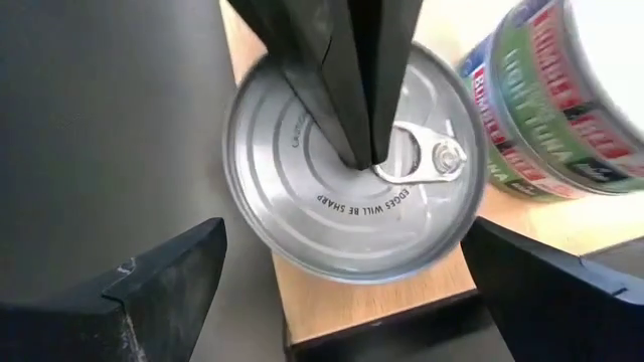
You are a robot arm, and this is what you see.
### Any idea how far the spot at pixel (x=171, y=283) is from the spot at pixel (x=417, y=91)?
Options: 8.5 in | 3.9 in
3.9 in

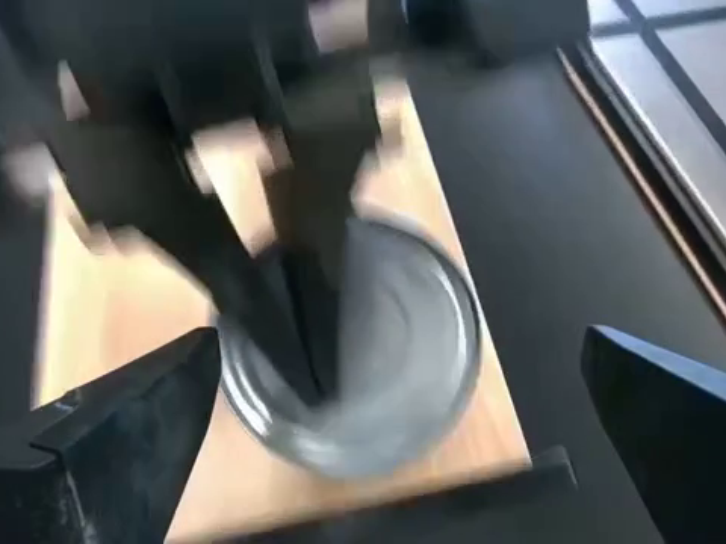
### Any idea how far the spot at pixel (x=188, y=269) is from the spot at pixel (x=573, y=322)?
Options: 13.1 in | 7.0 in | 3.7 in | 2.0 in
13.1 in

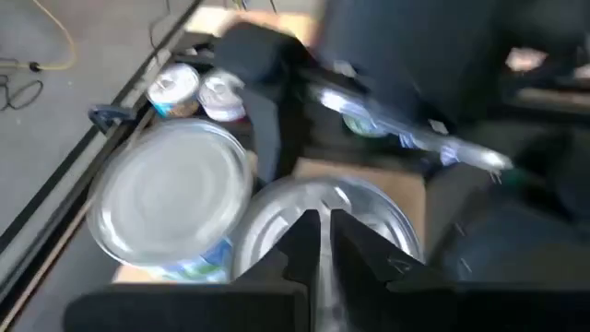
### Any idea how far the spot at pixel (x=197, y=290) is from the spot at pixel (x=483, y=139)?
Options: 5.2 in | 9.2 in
5.2 in

